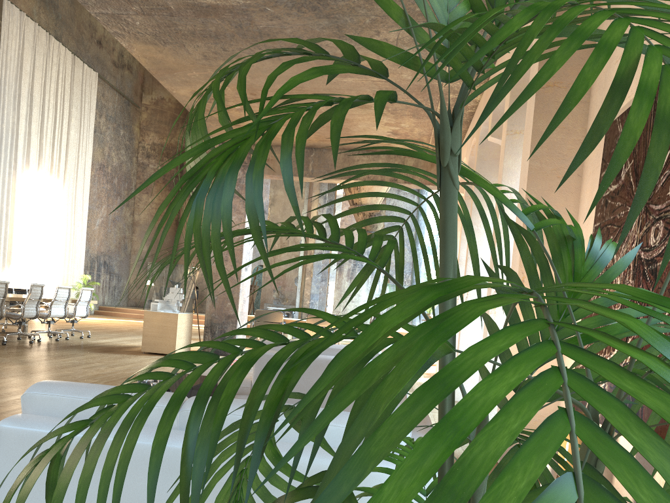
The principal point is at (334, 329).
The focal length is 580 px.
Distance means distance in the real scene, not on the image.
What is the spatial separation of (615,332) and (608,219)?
293cm

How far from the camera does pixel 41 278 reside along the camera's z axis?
18.4 metres

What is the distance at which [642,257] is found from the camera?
282cm

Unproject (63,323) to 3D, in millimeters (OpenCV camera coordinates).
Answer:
(-7265, -146, 15403)

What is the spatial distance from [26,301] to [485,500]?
10742mm

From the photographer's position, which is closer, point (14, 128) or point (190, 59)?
point (190, 59)

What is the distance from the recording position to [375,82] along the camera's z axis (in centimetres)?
709

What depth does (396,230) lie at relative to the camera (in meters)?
1.24

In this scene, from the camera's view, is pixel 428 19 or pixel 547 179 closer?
pixel 428 19

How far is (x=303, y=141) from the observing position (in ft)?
1.97

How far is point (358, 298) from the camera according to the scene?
77.7ft

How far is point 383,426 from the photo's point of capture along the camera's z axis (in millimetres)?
311

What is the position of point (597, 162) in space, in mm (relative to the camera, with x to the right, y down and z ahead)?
(1746, -1106, 3821)

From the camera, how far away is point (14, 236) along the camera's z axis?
16.8 meters

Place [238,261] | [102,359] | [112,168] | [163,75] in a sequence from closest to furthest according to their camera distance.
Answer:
[163,75] → [102,359] → [238,261] → [112,168]

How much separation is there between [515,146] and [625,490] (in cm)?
337

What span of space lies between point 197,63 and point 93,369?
400 cm

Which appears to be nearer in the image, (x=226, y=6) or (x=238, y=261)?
(x=226, y=6)

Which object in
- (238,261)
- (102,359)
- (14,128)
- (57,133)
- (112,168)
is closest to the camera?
(102,359)

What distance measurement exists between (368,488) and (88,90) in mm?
22630

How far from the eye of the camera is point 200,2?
5.52 m

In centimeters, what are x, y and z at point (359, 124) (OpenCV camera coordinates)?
(37, -311, 872)

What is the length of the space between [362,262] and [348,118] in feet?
49.8
